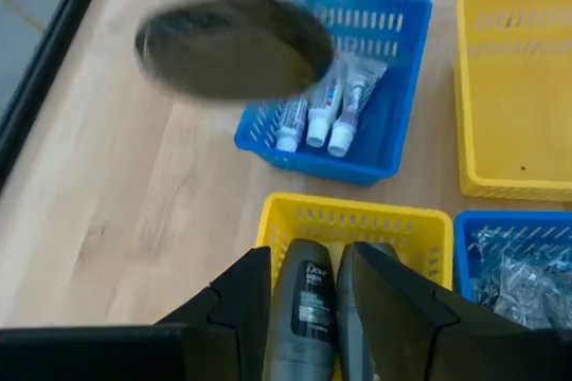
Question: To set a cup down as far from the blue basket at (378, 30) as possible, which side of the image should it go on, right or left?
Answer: left

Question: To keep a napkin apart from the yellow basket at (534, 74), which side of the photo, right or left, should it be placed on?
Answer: left

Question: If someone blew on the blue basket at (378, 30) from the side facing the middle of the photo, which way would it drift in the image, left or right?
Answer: right

